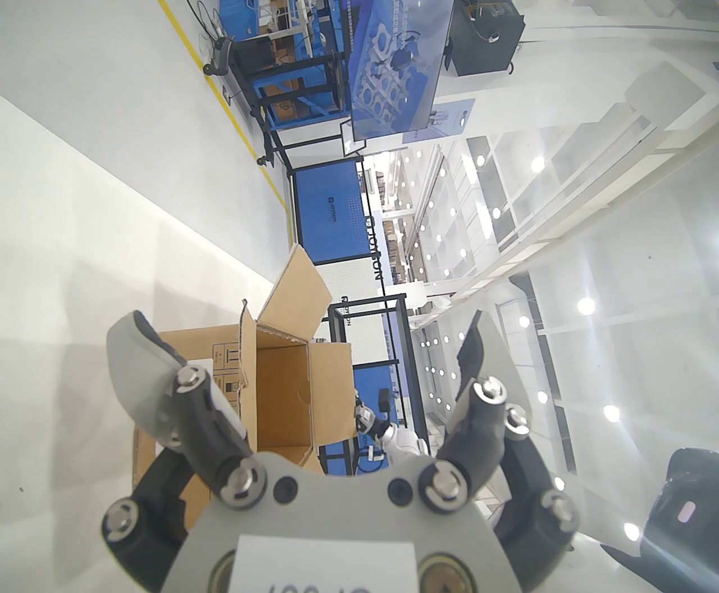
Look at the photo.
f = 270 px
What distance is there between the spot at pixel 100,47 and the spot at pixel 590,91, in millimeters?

distance from the spot at pixel 100,47 to the spot at pixel 590,91 is roughly 4814 millimeters

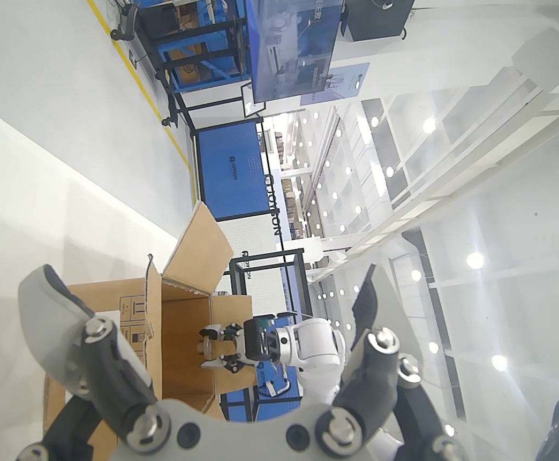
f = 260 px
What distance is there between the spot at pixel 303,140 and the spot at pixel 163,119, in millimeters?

distance from the spot at pixel 303,140 to the spot at pixel 163,119 is roughly 3987 millimeters

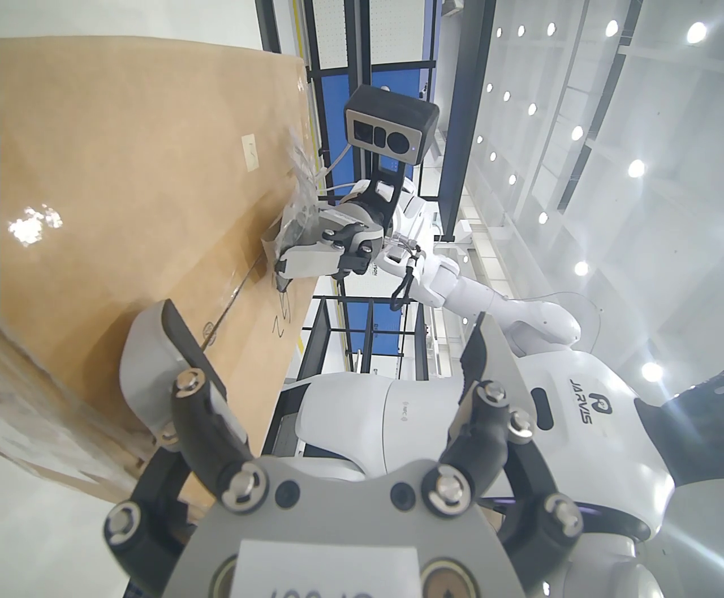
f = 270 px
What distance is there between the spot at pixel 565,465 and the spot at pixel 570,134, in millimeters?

distance from the spot at pixel 565,465 to the spot at pixel 570,134 is roughly 5639 millimeters

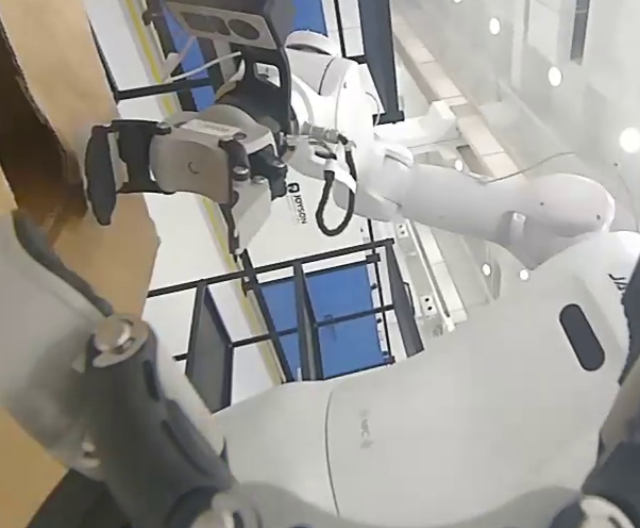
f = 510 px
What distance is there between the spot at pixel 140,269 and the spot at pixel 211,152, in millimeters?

distance from the spot at pixel 140,269 to the spot at pixel 211,152 is roughly 115 millimeters

